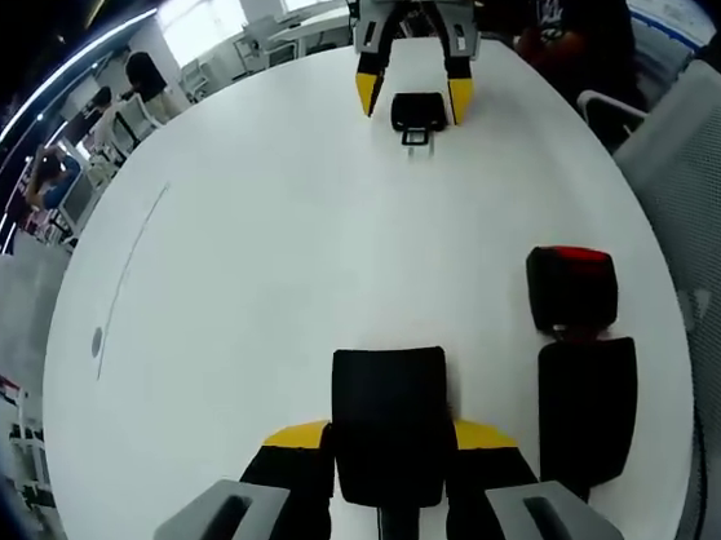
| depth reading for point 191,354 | 17.6 cm |
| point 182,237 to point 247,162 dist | 10.7 cm |
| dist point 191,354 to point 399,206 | 19.4 cm |
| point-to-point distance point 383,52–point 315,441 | 28.5 cm |
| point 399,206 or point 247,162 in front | Point 399,206 |
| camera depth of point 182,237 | 24.4 cm |
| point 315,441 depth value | 8.3 cm |
